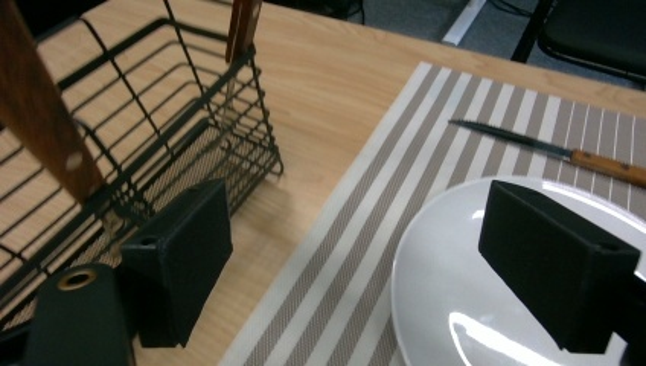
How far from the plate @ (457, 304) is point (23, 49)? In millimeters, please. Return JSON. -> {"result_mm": 243}
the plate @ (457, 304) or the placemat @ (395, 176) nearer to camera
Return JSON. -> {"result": "plate"}
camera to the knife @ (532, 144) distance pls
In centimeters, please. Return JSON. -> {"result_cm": 29.8}
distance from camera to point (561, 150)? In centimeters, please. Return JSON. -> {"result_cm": 29.2}
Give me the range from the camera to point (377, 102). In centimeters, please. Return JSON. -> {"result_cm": 35.0}
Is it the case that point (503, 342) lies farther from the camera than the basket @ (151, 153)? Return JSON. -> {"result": true}
